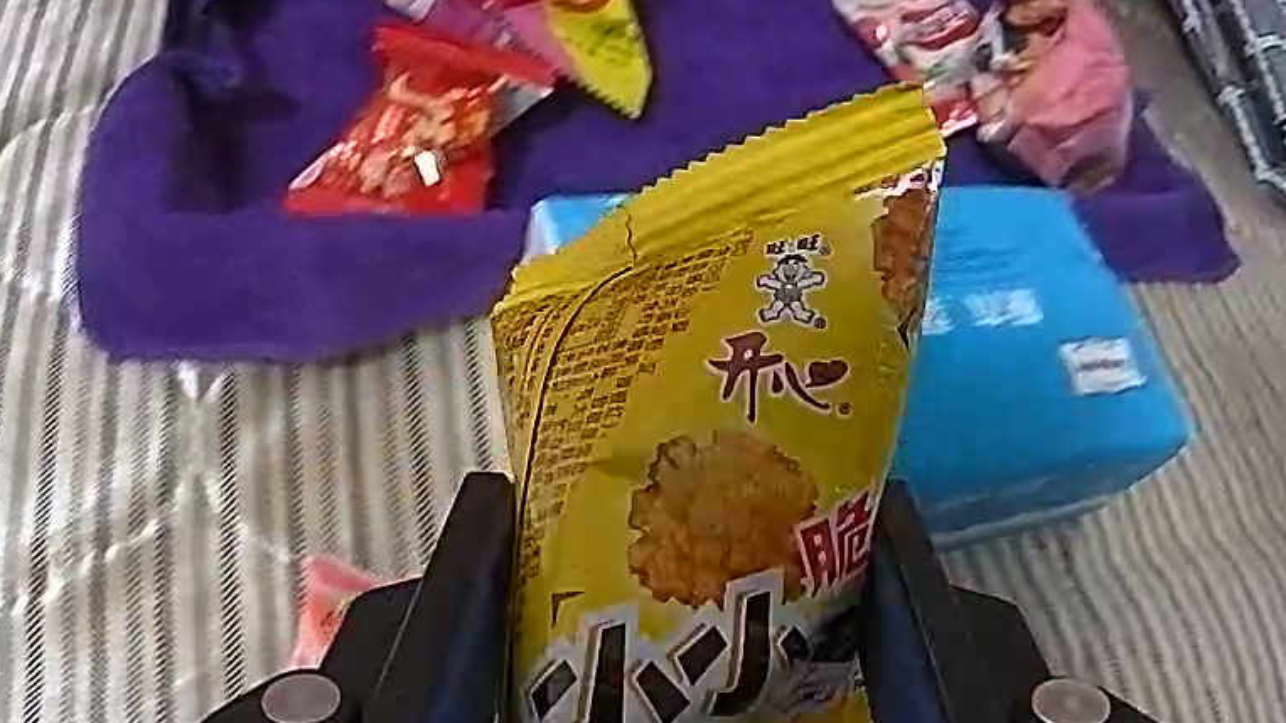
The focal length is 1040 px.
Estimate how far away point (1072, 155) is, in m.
0.32
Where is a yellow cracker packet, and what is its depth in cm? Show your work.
Location: (708, 361)
Edge pixels: (518, 487), (872, 519)
Size in the image = sqrt((872 - 518)**2 + (519 - 487)**2) = 355 px
Real size ~ 3.4 cm
Depth = focal length * real size / size in the image = 1040 * 3.4 / 355 = 10.0 cm
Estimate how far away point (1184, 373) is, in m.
0.34
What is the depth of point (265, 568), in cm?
21.5
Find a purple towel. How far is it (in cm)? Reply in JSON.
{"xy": [192, 262], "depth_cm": 22.4}
